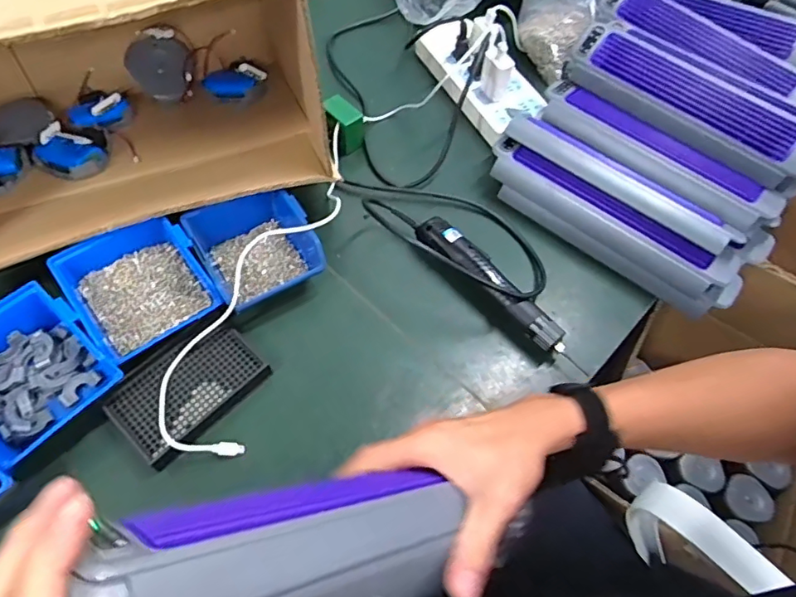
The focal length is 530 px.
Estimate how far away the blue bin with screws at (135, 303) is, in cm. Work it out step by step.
Edges: (75, 312), (191, 243)
Real size parallel to the image plane: about 13.5 cm
Apparent size = sqrt((191 - 75)^2 + (312 - 243)^2) = 135 px
Depth = focal length * real size / apparent size = 530 * 13.5 / 135 = 53.0 cm
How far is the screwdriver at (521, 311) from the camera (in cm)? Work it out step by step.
Edges: (419, 223), (586, 372)
Real size parallel to the image plane: about 24.4 cm
Apparent size = sqrt((586 - 419)^2 + (372 - 223)^2) = 224 px
Depth = focal length * real size / apparent size = 530 * 24.4 / 224 = 57.7 cm
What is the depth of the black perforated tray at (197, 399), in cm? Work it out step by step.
Edges: (128, 438), (243, 339)
Real size parallel to the image plane: about 14.6 cm
Apparent size = sqrt((243 - 128)^2 + (438 - 339)^2) = 152 px
Depth = focal length * real size / apparent size = 530 * 14.6 / 152 = 50.9 cm
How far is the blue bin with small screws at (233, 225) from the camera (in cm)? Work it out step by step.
Edges: (203, 265), (306, 214)
Real size parallel to the image plane: about 12.4 cm
Apparent size = sqrt((306 - 203)^2 + (265 - 214)^2) = 115 px
Depth = focal length * real size / apparent size = 530 * 12.4 / 115 = 57.1 cm
